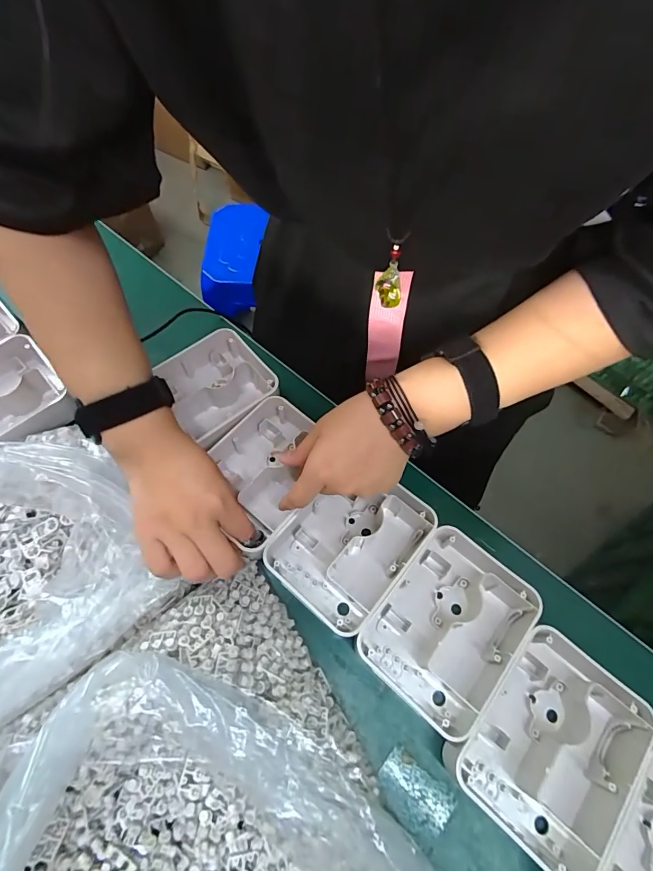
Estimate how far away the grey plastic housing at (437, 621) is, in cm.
33.4
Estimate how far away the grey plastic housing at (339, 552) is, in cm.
36.3
